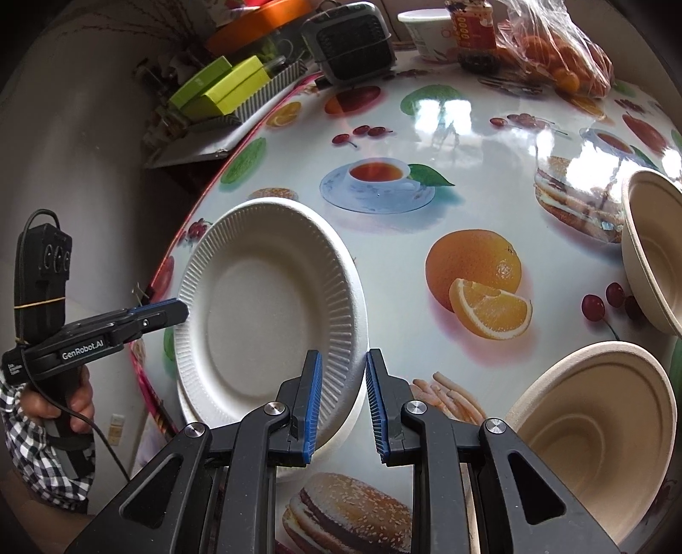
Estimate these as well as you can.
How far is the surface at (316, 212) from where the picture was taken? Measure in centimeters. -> Its depth is about 22.7 cm.
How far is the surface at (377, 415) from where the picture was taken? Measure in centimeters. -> Its depth is about 8.3 cm.
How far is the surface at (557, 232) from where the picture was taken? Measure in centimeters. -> Its depth is about 13.5 cm.
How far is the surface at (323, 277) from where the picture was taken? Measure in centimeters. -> Its depth is about 14.3 cm.
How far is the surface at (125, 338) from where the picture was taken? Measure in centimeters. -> Its depth is about 13.1 cm.
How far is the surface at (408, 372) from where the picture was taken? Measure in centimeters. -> Its depth is about 14.7 cm.
